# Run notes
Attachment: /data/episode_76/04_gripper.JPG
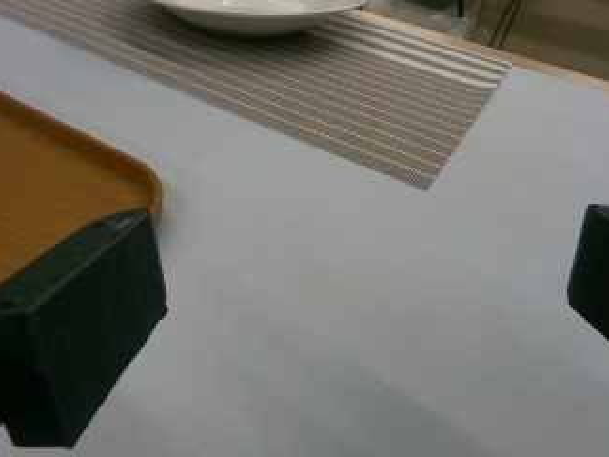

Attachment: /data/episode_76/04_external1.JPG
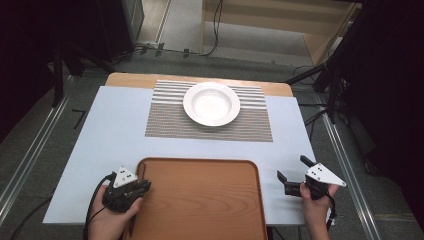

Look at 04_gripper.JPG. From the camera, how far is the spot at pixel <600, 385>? 132 mm
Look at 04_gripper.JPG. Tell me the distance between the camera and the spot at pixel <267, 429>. 120 mm
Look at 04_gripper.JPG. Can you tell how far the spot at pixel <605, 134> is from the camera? 254 mm
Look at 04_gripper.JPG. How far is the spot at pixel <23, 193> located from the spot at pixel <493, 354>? 200 mm
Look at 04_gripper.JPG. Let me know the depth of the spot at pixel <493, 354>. 139 mm
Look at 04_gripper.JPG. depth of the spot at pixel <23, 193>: 184 mm
